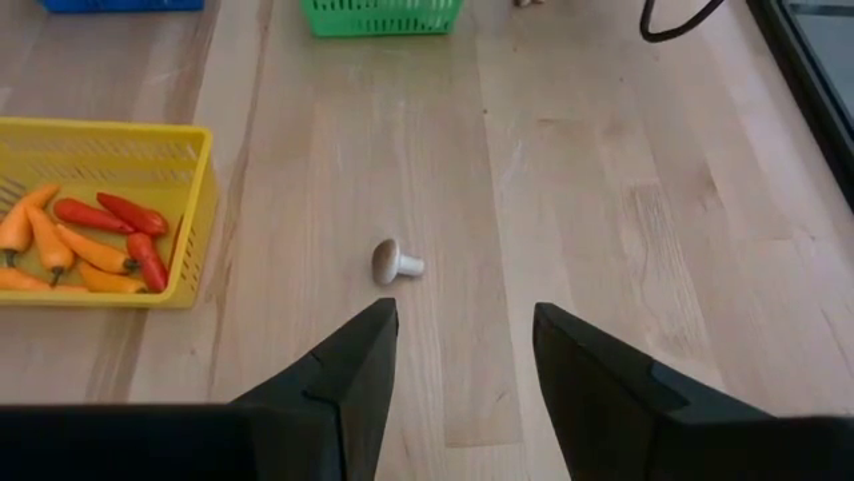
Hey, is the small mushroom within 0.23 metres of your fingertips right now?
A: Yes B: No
A
